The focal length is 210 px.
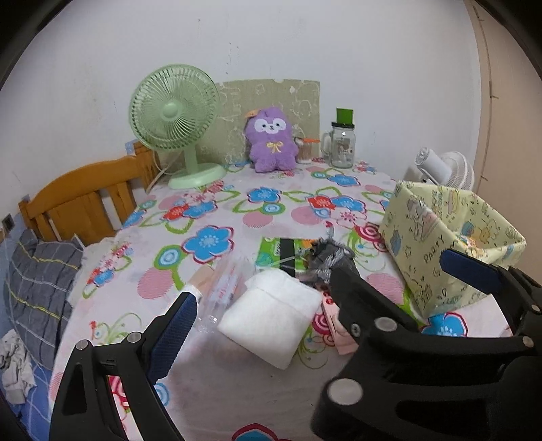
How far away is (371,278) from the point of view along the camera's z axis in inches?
9.39

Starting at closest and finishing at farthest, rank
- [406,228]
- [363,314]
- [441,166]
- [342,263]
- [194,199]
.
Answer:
[363,314] → [342,263] → [406,228] → [194,199] → [441,166]

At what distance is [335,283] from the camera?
9.6 centimetres

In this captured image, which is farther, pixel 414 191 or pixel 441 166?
pixel 441 166

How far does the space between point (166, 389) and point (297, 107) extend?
2.481 ft

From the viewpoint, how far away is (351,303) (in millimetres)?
77

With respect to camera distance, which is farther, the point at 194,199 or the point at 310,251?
the point at 194,199

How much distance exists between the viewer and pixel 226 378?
15.0cm

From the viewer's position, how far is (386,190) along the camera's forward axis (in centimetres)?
46.2

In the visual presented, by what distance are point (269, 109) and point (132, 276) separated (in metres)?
0.594

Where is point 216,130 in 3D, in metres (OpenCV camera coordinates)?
(-0.184, -0.346, 0.602)

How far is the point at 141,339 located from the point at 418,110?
3.498 ft

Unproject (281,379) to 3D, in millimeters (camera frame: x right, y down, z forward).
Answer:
(7, 122, 149)

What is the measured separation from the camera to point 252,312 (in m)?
0.180

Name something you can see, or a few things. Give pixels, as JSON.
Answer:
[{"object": "clear plastic wrapper", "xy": [227, 282]}]

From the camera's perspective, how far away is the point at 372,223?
340 millimetres

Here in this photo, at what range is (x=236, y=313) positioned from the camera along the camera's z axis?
17.9 centimetres

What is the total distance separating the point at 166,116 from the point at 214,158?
30.3cm
